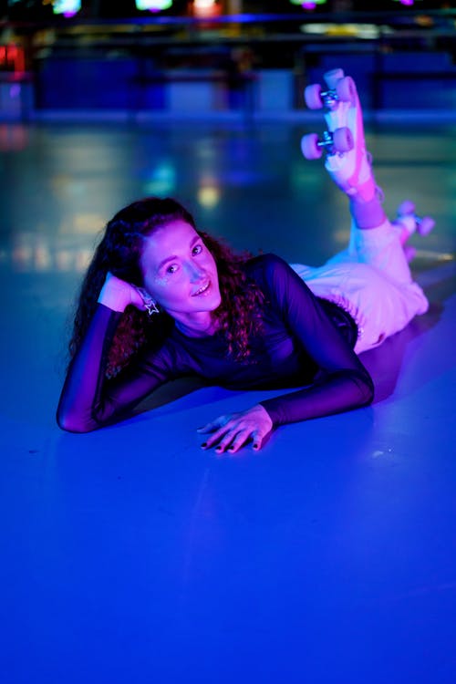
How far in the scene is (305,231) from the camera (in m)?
3.87

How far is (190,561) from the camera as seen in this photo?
4.46ft

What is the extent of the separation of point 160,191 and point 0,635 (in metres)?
3.93

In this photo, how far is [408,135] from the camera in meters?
8.03

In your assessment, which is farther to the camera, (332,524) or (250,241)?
(250,241)

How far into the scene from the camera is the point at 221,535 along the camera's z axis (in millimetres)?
1440

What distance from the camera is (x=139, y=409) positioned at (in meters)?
2.01

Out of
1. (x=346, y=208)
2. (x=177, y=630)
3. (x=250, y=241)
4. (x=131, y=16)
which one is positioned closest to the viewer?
(x=177, y=630)

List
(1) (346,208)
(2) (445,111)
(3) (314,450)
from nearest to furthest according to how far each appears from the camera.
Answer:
1. (3) (314,450)
2. (1) (346,208)
3. (2) (445,111)

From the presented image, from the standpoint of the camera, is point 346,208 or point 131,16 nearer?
point 346,208

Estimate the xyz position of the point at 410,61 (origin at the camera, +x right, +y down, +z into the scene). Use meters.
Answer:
(2.02, -3.10, 10.10)

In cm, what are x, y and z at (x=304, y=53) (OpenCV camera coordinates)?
(87, -331, 1048)

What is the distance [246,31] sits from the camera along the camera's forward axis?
1141 cm

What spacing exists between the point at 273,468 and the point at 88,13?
38.2 ft

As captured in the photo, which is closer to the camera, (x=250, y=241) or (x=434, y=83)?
(x=250, y=241)

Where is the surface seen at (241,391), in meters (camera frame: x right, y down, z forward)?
(0.03, 0.11, 2.09)

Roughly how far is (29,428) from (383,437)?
728mm

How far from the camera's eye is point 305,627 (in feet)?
3.94

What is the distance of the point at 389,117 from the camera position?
388 inches

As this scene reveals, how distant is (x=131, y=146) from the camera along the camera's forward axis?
7.40 meters

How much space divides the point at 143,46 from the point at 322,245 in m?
8.26

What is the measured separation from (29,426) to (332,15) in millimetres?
9219

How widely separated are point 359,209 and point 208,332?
0.86m
